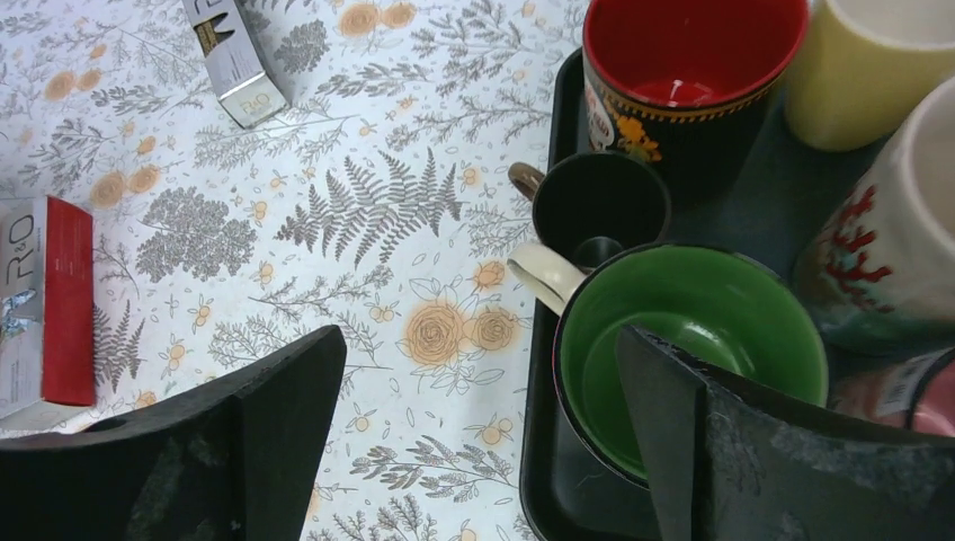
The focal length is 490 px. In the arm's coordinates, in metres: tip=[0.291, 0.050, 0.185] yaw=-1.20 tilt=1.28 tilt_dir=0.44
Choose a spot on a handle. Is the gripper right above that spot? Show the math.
Handle: pixel (542, 269)
Going straight down, the gripper lands at: (545, 405)
Gap right in the image: about 0.012 m
Gap up in the image: about 0.052 m
Image right, in the arm's axes = (cos(yaw), sin(yaw)) = (cos(-1.20), sin(-1.20)) = (0.362, -0.932)
Image up, in the arm's axes = (-sin(yaw), cos(yaw)) = (0.932, 0.362)
Move = gap right * image right + gap up * image up = 0.012 * (0.362, -0.932) + 0.052 * (0.932, 0.362) = (0.053, 0.008) m
Goal = tip + move = (0.291, 0.050) + (0.053, 0.008) = (0.344, 0.058) m
Length of the move = sqrt(0.053^2 + 0.008^2) = 0.054 m
Lined up (within 0.02 m)? 0.054 >= 0.02, so no
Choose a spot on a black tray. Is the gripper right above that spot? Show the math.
Black tray: pixel (581, 504)
Going straight down, the gripper lands at: (545, 405)
Gap right in the image: about 0.017 m
Gap up in the image: about -0.055 m
Image right, in the arm's axes = (cos(yaw), sin(yaw)) = (cos(-1.20), sin(-1.20)) = (0.362, -0.932)
Image up, in the arm's axes = (-sin(yaw), cos(yaw)) = (0.932, 0.362)
Move = gap right * image right + gap up * image up = 0.017 * (0.362, -0.932) + (-0.055) * (0.932, 0.362) = (-0.045, -0.036) m
Goal = tip + move = (0.291, 0.050) + (-0.045, -0.036) = (0.246, 0.014) m
Length of the move = sqrt((-0.045)^2 + (-0.036)^2) = 0.058 m
Lined up (within 0.02 m)? 0.058 >= 0.02, so no
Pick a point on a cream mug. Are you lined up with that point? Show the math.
Cream mug: pixel (873, 273)
Going straight down, the gripper lands at: (545, 405)
Gap right in the image: about 0.148 m
Gap up in the image: about 0.037 m
Image right, in the arm's axes = (cos(yaw), sin(yaw)) = (cos(-1.20), sin(-1.20)) = (0.362, -0.932)
Image up, in the arm's axes = (-sin(yaw), cos(yaw)) = (0.932, 0.362)
Move = gap right * image right + gap up * image up = 0.148 * (0.362, -0.932) + 0.037 * (0.932, 0.362) = (0.088, -0.125) m
Goal = tip + move = (0.291, 0.050) + (0.088, -0.125) = (0.379, -0.075) m
Length of the move = sqrt(0.088^2 + (-0.125)^2) = 0.153 m
Lined up (within 0.02 m)? 0.153 >= 0.02, so no
